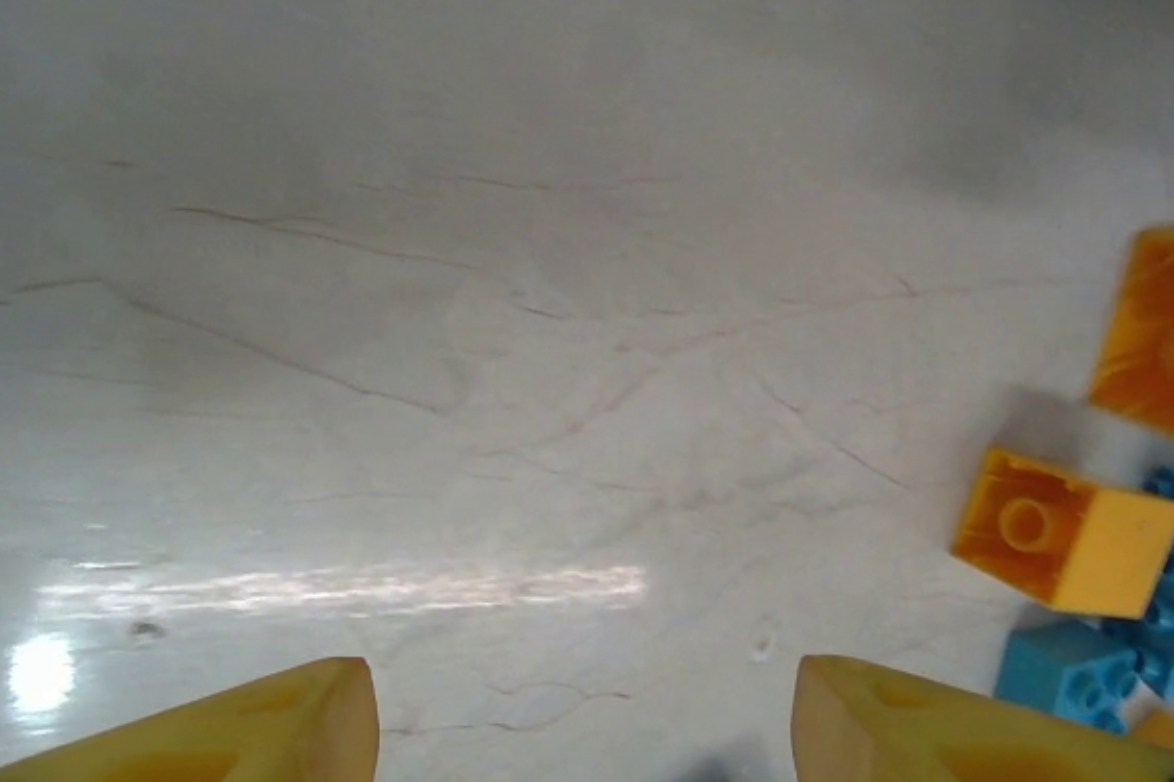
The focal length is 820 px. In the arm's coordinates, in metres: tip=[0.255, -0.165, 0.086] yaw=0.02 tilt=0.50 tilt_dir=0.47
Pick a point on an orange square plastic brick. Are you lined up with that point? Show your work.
Orange square plastic brick: pixel (1068, 539)
Where the gripper would land: (415, 502)
Error right in the picture: about 0.149 m
Error up in the picture: about -0.026 m
Picture right, in the arm's axes = (cos(yaw), sin(yaw)) = (cos(0.02), sin(0.02)) = (1.000, 0.020)
Picture up, in the arm's axes = (-sin(yaw), cos(yaw)) = (-0.020, 1.000)
Move = error right * picture right + error up * picture up = 0.149 * (1.000, 0.020) + (-0.026) * (-0.020, 1.000) = (0.150, -0.023) m
New position = tip + move = (0.255, -0.165) + (0.150, -0.023) = (0.405, -0.188) m
Length of the move = sqrt(0.150^2 + (-0.023)^2) = 0.152 m
Lined up (within 0.02 m)? 0.152 >= 0.02, so no
